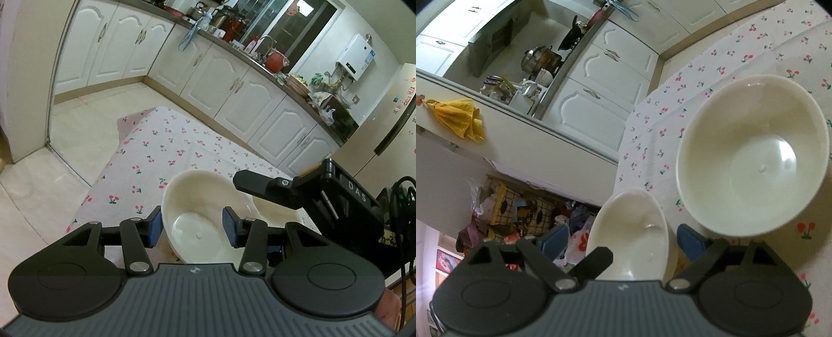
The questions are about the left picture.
Input: Which is closer: the tiled floor at column 78, row 145, the cherry-print tablecloth at column 156, row 150?
(a) the cherry-print tablecloth
(b) the tiled floor
Output: a
Input: Which is closer: the spot at column 267, row 121, the cluttered counter at column 299, row 83?
(a) the cluttered counter at column 299, row 83
(b) the spot at column 267, row 121
Output: a
Input: Which is closer: the spot at column 235, row 51, the spot at column 115, row 221?
(a) the spot at column 235, row 51
(b) the spot at column 115, row 221
Output: b
Input: How far apart are the cherry-print tablecloth at column 156, row 150 and the tiled floor at column 78, row 145 in real space, point to point?
(a) 0.7 m
(b) 0.4 m
Output: a
Input: How much is the distance from the spot at column 227, row 91 to the cluttered counter at column 299, row 83?
(a) 0.4 m
(b) 0.2 m
(c) 0.6 m
Output: c
Input: Say whether the spot at column 181, row 34 is located less than 1 m from the camera that shot this.
(a) No
(b) Yes
Output: a
Input: From where this photo was taken, how far away is the spot at column 234, row 56?
(a) 1.4 m
(b) 2.4 m
(c) 0.5 m
(d) 0.8 m
Output: a
Input: What distance is there between the spot at column 267, row 121 and the spot at column 300, row 29?
(a) 0.7 m
(b) 0.2 m
(c) 0.4 m
(d) 1.2 m
Output: d
